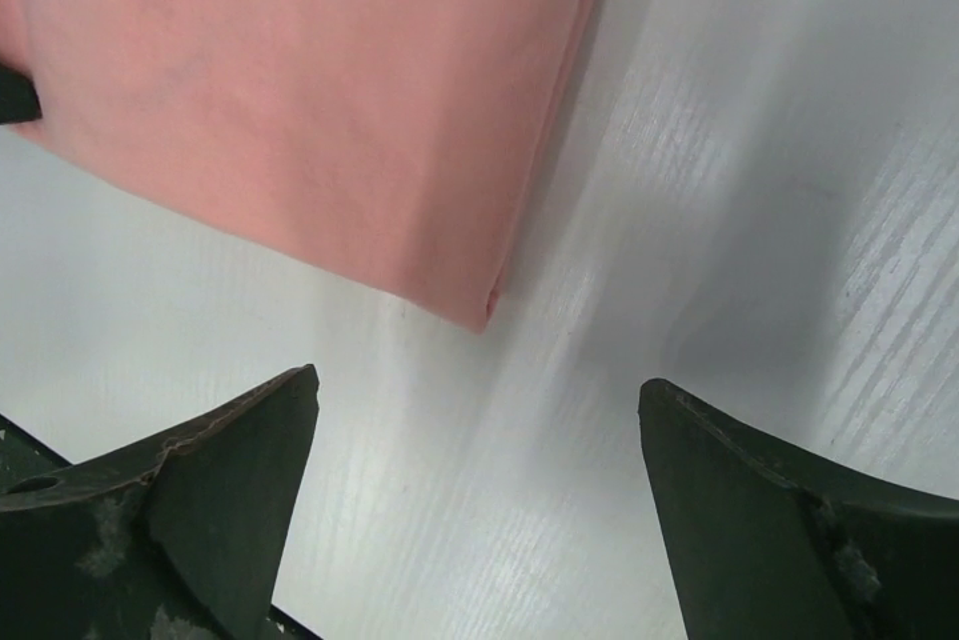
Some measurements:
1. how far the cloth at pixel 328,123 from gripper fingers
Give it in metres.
0.081m
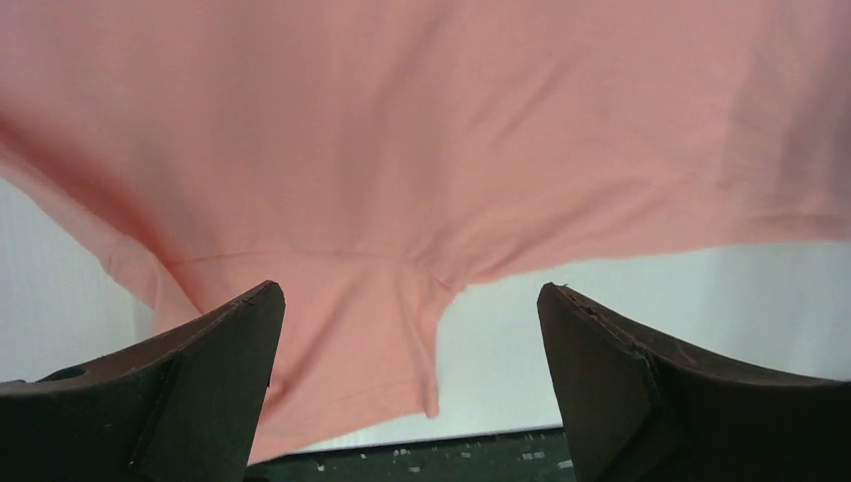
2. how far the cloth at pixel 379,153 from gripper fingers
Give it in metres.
0.120m
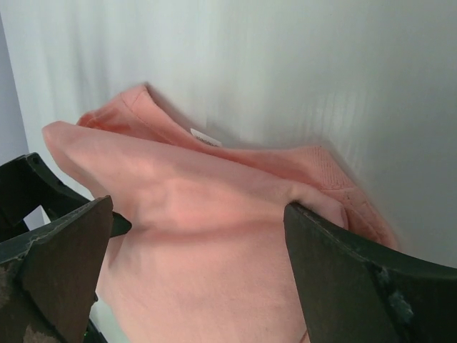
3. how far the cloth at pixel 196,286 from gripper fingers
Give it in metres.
0.071m
